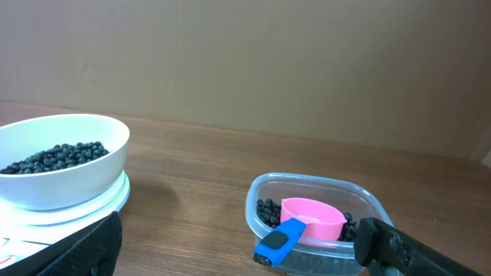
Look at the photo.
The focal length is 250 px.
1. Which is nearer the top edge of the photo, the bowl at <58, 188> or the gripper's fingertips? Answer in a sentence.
The bowl at <58, 188> is nearer the top of the photo than the gripper's fingertips.
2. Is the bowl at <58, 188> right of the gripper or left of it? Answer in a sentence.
To bring the tool in line with the bowl at <58, 188>, nudge it left.
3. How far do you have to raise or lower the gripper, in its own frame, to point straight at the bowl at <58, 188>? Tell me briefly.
It's 0.086 m down in the gripper's frame.
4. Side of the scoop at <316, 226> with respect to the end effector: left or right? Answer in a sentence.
In the photo, the scoop at <316, 226> is found to the right of the gripper.
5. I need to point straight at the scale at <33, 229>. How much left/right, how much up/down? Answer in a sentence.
You point straight at the scale at <33, 229> after moving 0.236 m left and 0.138 m down.
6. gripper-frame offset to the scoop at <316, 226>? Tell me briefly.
It's 0.077 m right, 0.122 m down and 0.127 m forward.
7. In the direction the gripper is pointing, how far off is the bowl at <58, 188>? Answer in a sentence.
Ignoring sideways offset, the bowl at <58, 188> is ahead of the fingertips along the gripper's axis by 0.141 m.
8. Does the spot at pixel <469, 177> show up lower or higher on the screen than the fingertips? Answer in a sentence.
The spot at pixel <469, 177> is higher in the frame.
